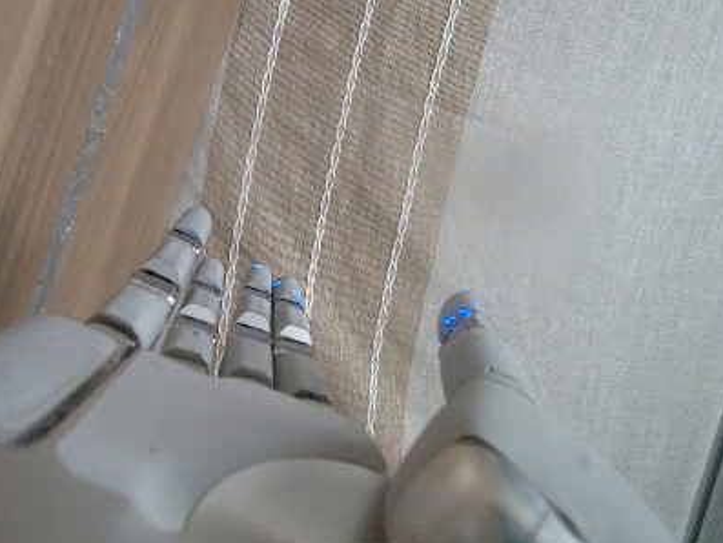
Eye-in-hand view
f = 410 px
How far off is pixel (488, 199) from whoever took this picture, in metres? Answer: The depth is 0.582 metres.
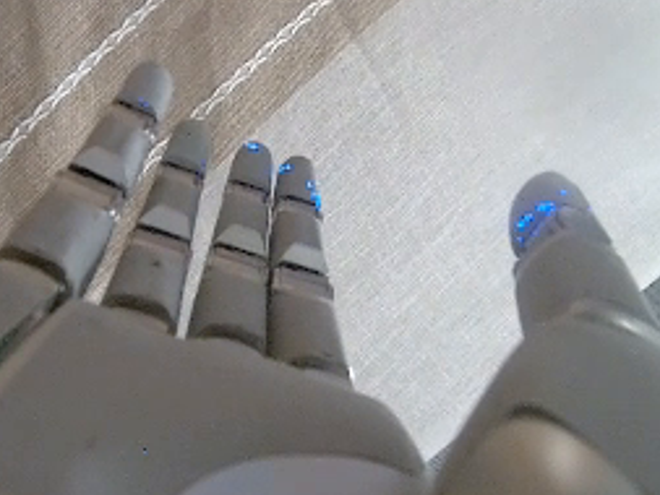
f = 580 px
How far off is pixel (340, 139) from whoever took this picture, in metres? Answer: The depth is 0.646 metres.
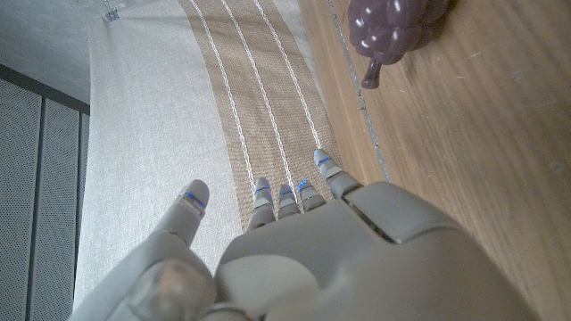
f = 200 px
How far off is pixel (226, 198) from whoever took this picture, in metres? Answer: The depth is 0.565 metres.
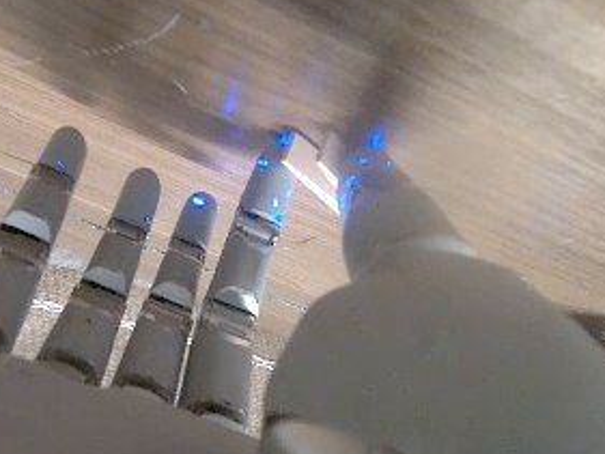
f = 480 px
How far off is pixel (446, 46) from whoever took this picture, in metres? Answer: The depth is 0.111 metres.
